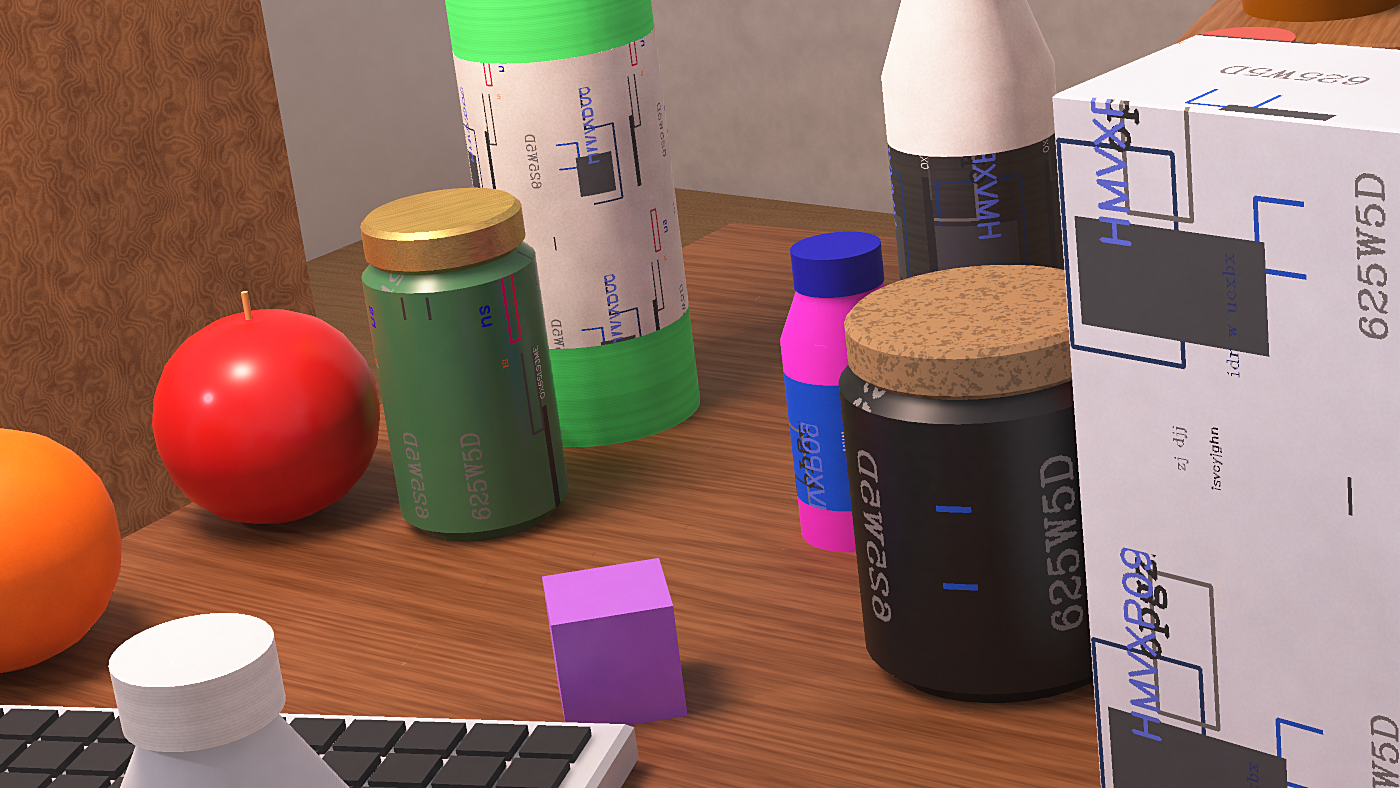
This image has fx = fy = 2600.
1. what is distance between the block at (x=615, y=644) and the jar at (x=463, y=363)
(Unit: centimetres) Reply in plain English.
Looks like 16.0 cm.
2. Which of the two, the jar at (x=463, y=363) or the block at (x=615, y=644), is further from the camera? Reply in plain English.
The jar is further away.
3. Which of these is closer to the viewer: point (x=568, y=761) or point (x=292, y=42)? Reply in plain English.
Point (x=568, y=761) is nearer the lens.
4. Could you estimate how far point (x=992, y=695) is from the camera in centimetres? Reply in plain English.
Approximately 74.9 cm.
